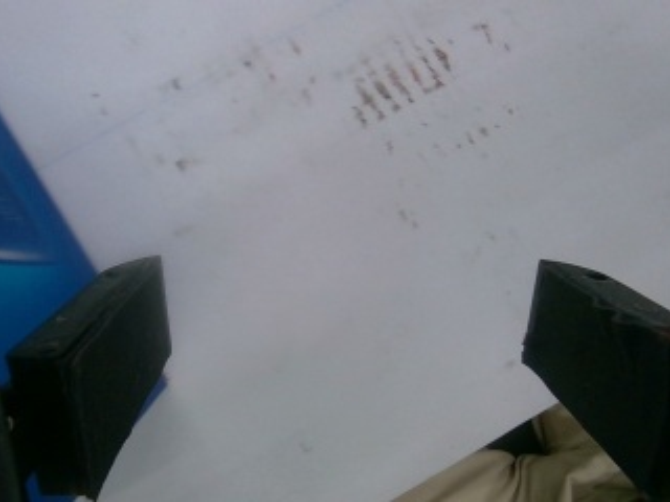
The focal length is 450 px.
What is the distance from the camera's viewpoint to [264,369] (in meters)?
0.288

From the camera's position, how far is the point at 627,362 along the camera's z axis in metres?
0.074

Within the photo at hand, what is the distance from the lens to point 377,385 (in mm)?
298

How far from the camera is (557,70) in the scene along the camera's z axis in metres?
0.311

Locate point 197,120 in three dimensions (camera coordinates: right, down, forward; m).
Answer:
(-0.087, -0.082, 0.279)

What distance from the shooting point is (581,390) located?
0.277 ft

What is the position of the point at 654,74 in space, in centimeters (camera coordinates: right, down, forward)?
(21.3, -11.9, 32.0)

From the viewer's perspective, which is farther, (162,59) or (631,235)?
(631,235)

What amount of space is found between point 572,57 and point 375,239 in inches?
7.07

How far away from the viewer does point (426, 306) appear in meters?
0.301

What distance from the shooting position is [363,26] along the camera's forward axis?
0.958ft

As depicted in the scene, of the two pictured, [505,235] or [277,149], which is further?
[505,235]

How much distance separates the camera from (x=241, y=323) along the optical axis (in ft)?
0.935

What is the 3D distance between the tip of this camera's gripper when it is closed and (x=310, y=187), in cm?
18.3

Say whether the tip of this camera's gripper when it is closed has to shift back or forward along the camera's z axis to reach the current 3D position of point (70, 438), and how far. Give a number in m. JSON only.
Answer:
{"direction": "back", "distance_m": 0.050}

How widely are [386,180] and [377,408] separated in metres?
0.148

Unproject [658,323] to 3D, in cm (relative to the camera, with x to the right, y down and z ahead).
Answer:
(4.9, 1.1, 7.2)

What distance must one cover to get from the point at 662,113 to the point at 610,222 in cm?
8.2

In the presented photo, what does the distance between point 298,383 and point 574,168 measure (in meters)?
0.232

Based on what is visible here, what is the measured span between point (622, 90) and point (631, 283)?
0.425ft

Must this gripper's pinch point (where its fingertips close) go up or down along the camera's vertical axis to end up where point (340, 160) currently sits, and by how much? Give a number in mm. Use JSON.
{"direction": "up", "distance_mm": 65}

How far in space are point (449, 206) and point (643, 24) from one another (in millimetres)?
181

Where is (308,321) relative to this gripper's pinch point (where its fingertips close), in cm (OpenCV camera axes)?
(-1.9, 3.8, 17.8)

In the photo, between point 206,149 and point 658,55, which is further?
point 658,55

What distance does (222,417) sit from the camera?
0.285 m
